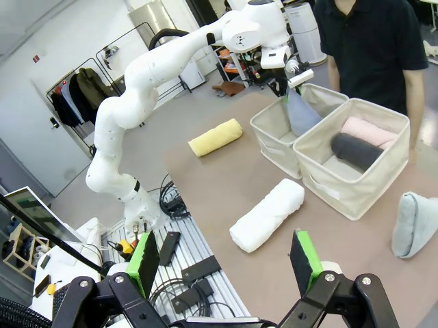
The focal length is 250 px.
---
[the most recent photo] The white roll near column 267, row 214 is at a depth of 61 centimeters.
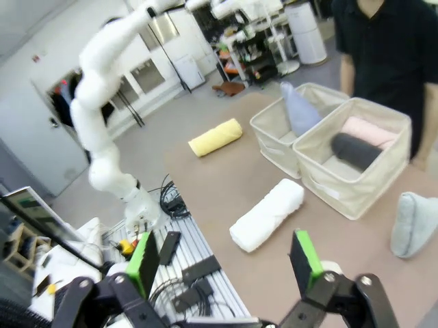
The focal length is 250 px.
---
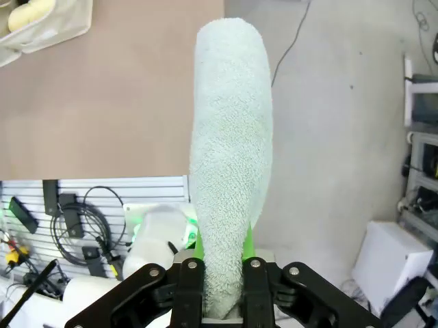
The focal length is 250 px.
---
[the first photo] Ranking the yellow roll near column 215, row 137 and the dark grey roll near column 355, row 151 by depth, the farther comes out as the yellow roll.
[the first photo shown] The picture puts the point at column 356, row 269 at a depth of 47 centimeters.
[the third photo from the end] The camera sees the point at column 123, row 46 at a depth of 345 centimeters.
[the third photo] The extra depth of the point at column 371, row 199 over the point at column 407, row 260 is 46 centimeters.
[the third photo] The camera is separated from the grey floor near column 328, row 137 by 145 centimeters.
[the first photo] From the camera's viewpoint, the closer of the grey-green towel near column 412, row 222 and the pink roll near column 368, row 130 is the grey-green towel.
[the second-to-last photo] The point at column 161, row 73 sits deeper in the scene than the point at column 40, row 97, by 88 centimeters.
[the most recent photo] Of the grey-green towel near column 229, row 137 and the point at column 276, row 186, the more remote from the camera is the point at column 276, row 186.
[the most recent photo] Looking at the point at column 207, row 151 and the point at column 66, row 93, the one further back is the point at column 66, row 93.
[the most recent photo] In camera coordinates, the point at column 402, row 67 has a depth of 132 centimeters.
